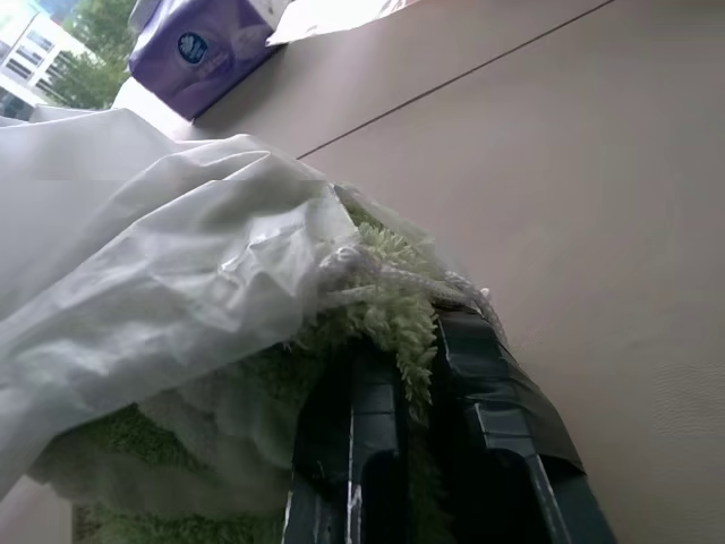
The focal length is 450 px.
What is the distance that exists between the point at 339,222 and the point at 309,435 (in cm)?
3.8

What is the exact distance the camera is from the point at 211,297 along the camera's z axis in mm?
74

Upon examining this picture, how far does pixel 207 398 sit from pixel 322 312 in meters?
0.030

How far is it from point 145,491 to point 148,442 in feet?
0.048

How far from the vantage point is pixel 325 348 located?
70mm

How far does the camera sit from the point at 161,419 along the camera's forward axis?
0.087m

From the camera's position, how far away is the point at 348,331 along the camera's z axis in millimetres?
69

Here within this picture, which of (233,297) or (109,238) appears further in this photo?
(109,238)

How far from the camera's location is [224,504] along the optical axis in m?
0.093

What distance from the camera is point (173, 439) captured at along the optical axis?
89 millimetres

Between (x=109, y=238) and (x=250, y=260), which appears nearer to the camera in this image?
(x=250, y=260)

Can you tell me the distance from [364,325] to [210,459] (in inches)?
1.81

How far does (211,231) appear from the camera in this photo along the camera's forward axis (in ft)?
0.290

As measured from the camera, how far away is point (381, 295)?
70 mm

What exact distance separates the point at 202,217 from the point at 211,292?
2.2 centimetres

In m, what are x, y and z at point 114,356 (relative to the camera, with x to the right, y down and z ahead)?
(-0.041, 0.014, 0.075)

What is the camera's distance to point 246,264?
0.252ft

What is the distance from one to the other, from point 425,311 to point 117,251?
62 millimetres

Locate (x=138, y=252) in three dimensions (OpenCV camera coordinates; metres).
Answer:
(-0.042, -0.004, 0.086)

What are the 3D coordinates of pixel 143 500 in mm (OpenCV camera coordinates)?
(-47, 50, 98)
